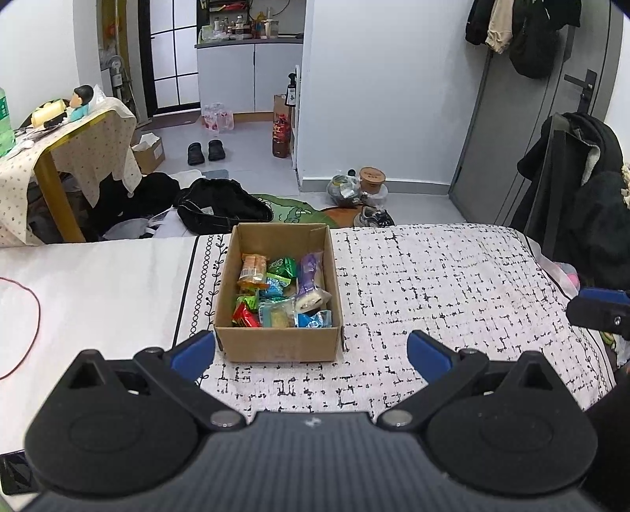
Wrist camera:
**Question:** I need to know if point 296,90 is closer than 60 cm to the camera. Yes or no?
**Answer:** No.

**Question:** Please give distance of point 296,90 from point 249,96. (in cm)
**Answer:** 107.1 cm.

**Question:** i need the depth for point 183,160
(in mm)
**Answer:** 1819 mm.

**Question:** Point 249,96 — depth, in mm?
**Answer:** 2229 mm.

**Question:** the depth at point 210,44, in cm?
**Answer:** 180.6 cm.

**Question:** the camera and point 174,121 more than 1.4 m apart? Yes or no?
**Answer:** Yes.

